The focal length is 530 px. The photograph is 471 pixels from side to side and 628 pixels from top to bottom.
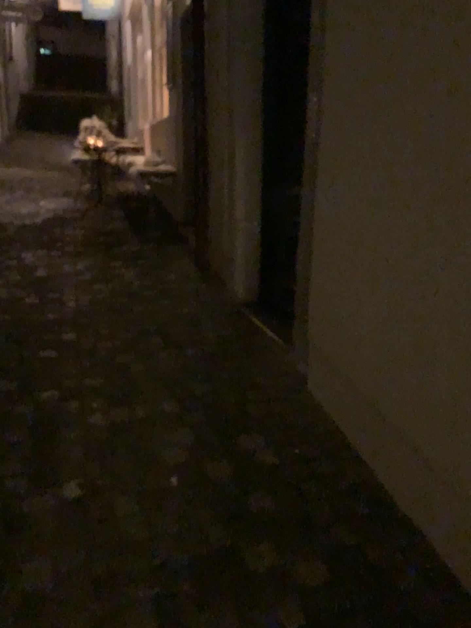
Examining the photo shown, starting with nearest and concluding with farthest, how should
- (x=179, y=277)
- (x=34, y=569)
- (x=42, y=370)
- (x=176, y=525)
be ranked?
1. (x=34, y=569)
2. (x=176, y=525)
3. (x=42, y=370)
4. (x=179, y=277)

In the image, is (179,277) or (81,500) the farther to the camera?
(179,277)

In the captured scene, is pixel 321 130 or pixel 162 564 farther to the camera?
pixel 321 130

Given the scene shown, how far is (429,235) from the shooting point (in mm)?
1556

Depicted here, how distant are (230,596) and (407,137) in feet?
4.73

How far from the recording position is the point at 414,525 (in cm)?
171

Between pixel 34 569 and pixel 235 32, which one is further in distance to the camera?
pixel 235 32

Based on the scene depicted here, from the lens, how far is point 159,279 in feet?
13.2

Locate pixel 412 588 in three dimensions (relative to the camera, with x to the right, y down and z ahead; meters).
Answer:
(0.50, 0.80, 1.50)

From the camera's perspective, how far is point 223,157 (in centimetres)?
377

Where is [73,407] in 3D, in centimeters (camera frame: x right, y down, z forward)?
(-71, 44, 235)

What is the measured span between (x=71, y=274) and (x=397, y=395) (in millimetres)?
2958

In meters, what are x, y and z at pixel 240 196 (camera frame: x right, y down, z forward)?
(0.04, -0.72, 3.46)

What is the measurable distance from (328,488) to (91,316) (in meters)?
1.98

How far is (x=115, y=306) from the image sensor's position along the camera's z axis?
138 inches

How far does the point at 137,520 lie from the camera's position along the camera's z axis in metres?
1.73

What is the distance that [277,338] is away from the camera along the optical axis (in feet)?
9.91

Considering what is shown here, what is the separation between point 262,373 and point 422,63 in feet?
5.21

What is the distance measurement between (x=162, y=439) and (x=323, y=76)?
1.62 meters

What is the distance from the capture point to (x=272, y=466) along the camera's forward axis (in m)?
2.00

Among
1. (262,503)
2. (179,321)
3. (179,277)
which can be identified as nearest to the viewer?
(262,503)

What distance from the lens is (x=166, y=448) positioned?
2088mm

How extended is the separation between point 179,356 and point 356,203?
1.32 meters
